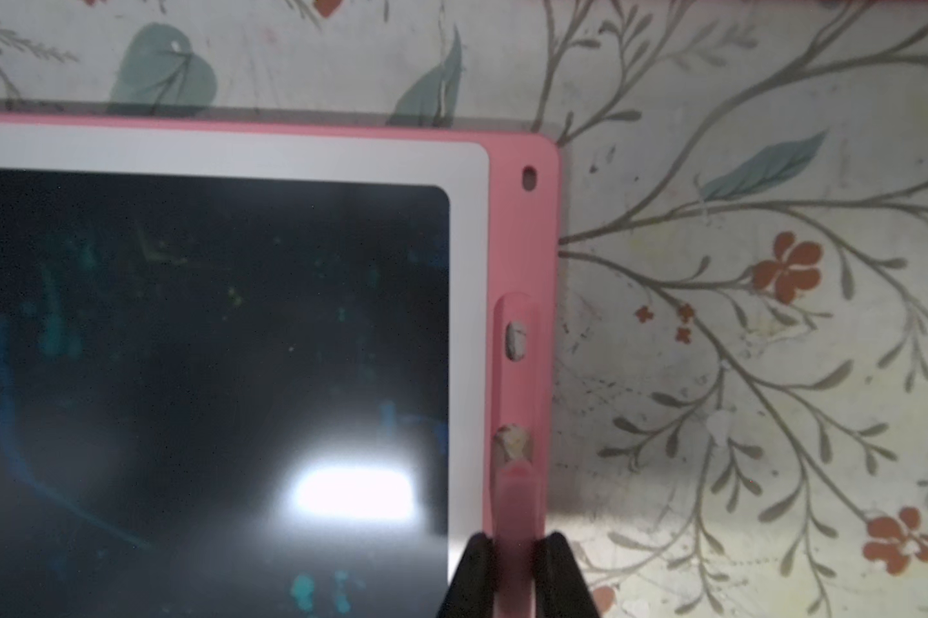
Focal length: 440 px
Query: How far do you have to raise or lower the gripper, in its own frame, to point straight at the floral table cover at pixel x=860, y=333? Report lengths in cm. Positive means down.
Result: -3.7
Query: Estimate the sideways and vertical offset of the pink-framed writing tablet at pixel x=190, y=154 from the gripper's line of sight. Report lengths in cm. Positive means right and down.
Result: (-7.2, -7.4)
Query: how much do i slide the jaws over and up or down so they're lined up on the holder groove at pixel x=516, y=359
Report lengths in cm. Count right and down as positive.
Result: (-0.2, -3.3)
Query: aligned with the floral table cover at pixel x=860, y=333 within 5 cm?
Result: No.
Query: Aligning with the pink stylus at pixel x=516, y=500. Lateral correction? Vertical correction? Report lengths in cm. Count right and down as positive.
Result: (-0.2, -0.8)
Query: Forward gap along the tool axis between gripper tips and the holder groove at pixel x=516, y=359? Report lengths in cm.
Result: 2.4
